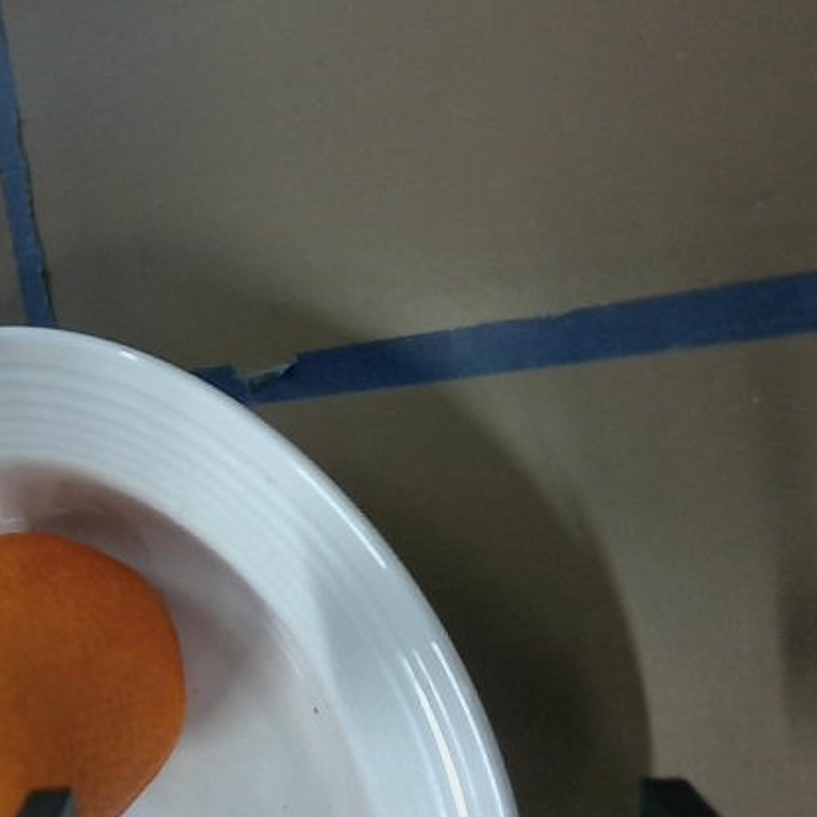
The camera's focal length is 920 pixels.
Q: If I wanted my jaws lined up with the orange, how far would I slide sideways?
(A) 6.6 cm left (B) 6.6 cm right
A: (A) 6.6 cm left
Q: What advance is still needed to bring the fingertips level with the orange?
(A) 3.7 cm (B) 1.7 cm
A: (B) 1.7 cm
Q: What's the spacing between the jaw tips and the round plate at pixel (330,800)?
(A) 4.6 cm (B) 1.3 cm (C) 2.0 cm (D) 3.0 cm
A: (A) 4.6 cm
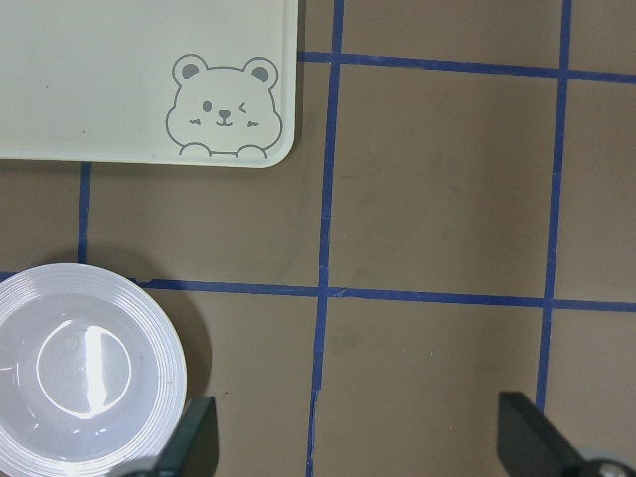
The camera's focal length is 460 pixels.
Q: If I wanted my jaws lined up with the round plate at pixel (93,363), how far would I slide sideways?
(A) 24.3 cm left (B) 24.3 cm right
A: (A) 24.3 cm left
Q: What advance is still needed to bring the fingertips level with the round plate?
(A) 14.6 cm (B) 29.8 cm
A: (B) 29.8 cm
